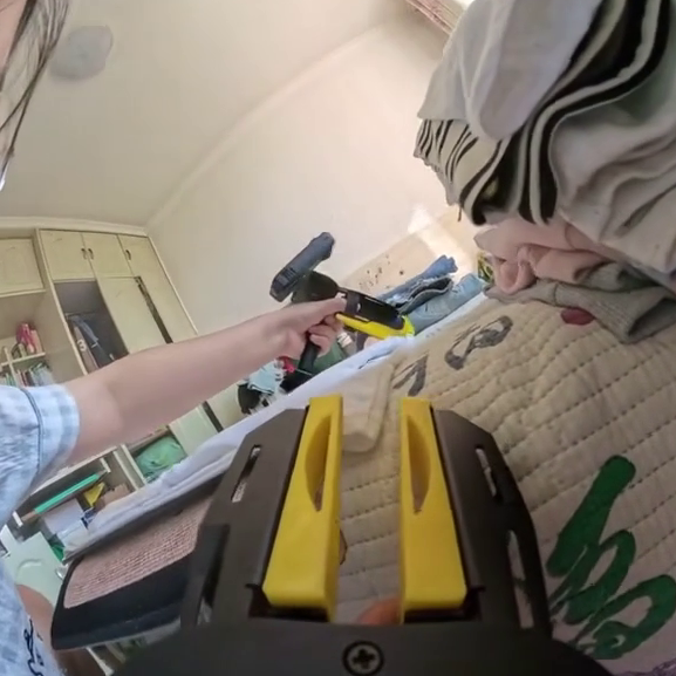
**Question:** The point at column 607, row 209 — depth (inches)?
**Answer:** Around 4.3 inches

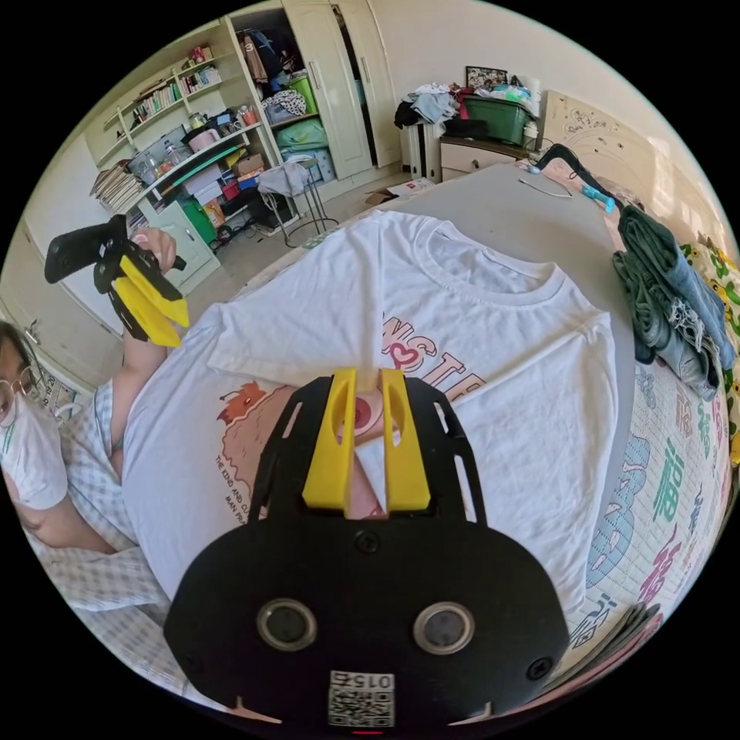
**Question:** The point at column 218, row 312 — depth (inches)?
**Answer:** Around 10.9 inches

